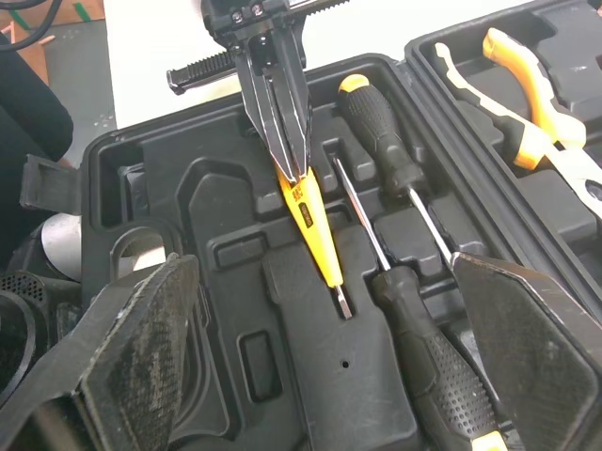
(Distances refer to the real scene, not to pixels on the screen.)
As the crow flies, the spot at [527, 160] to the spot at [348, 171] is 8.8 cm.
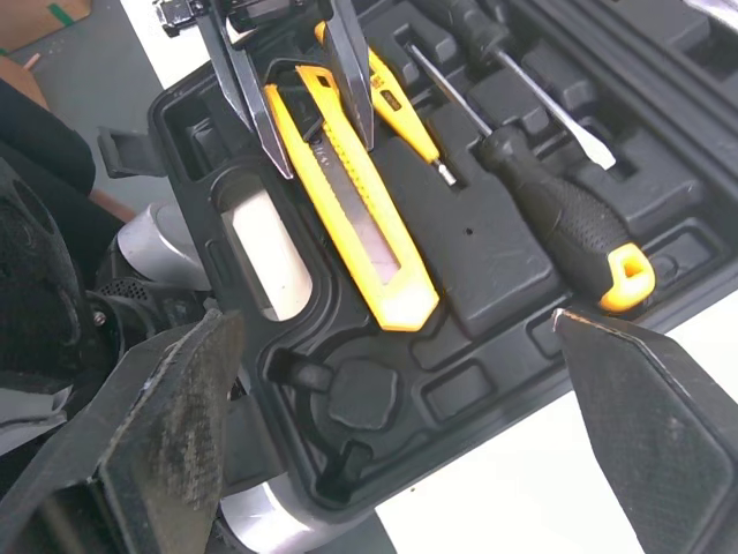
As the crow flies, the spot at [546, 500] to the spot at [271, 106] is 18.2 cm.
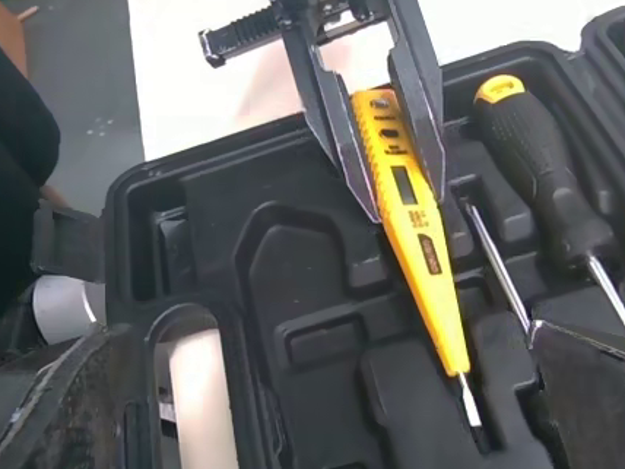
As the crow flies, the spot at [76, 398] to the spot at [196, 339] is 13.2 cm.
